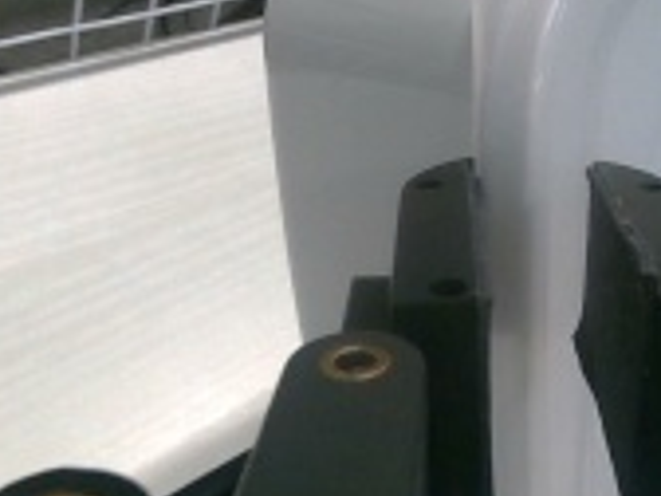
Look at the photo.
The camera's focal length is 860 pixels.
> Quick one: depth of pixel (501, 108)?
Roughly 11.0 centimeters
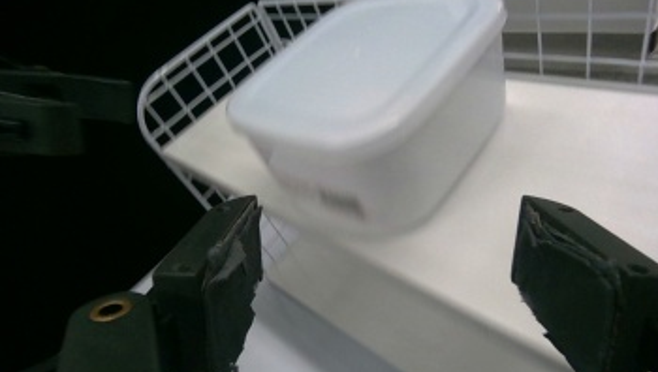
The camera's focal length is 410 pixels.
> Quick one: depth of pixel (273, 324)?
Roughly 43.4 centimeters
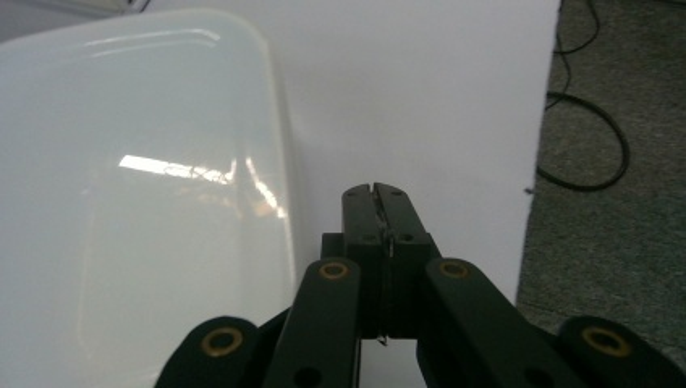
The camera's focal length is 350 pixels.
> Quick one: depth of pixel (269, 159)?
Roughly 17.1 centimeters
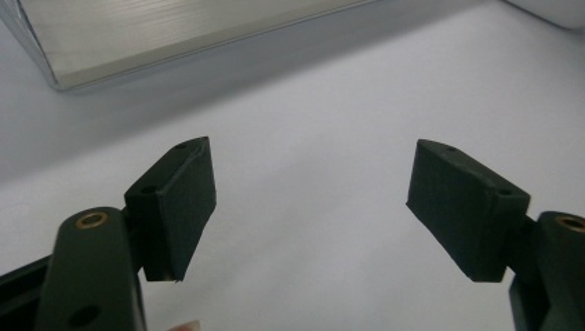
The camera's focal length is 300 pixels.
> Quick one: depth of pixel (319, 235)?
Roughly 16.6 centimeters
